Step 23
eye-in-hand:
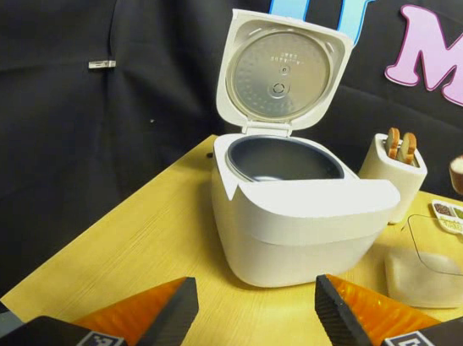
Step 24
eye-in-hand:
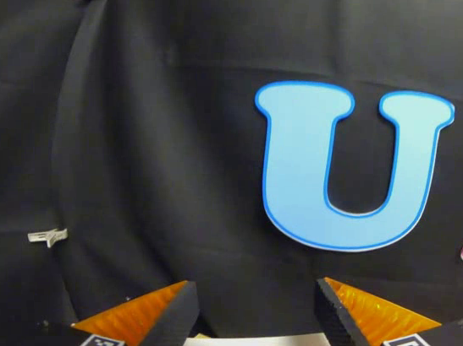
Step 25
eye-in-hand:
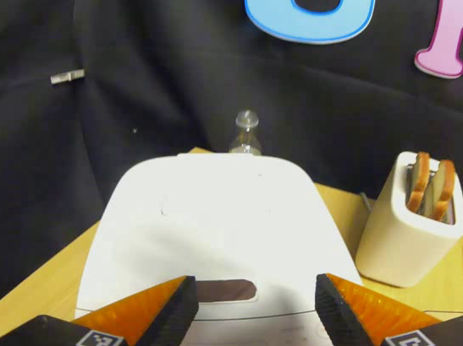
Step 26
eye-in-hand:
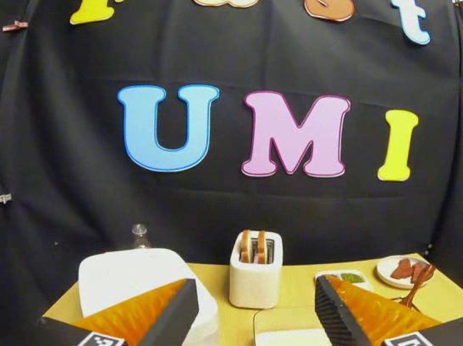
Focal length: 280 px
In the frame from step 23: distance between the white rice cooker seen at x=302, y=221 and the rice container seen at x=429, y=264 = 34.8 centimetres.
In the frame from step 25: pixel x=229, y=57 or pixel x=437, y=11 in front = Pixel x=437, y=11.
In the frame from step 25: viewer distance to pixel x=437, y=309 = 29.5 centimetres.
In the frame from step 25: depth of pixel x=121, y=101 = 71.7 centimetres.
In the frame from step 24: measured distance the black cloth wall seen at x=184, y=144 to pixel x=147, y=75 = 18.8 centimetres.
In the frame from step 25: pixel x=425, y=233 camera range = 26.9 centimetres.
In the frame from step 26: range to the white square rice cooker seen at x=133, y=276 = 49.8 centimetres.
